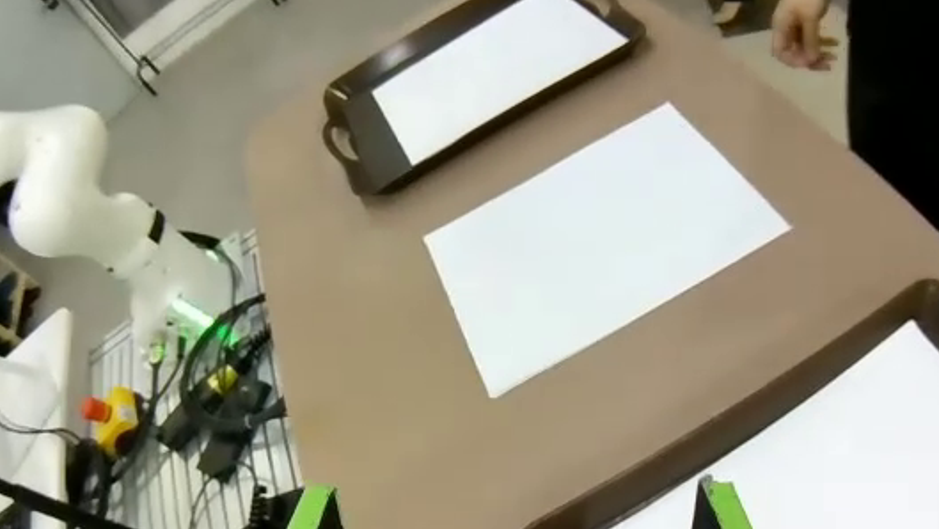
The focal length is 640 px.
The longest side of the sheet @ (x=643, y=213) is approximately 29.2 centimetres.
